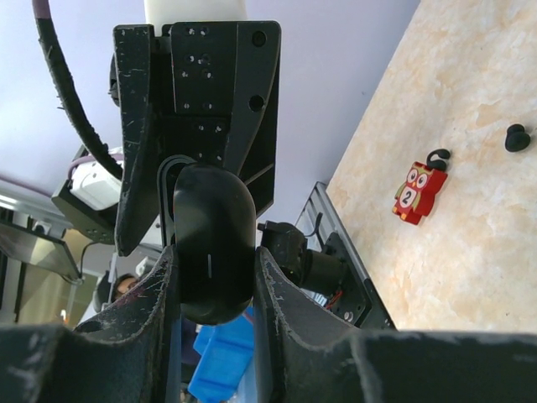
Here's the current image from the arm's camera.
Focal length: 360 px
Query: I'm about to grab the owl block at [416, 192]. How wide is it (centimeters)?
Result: approximately 4.4 centimeters
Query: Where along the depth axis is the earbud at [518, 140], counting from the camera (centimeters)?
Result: approximately 32.2 centimeters
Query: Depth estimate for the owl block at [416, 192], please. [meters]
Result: approximately 0.429 meters
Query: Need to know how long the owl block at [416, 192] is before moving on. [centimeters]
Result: approximately 6.8 centimeters
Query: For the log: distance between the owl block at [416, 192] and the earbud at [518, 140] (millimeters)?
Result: approximately 121 millimeters
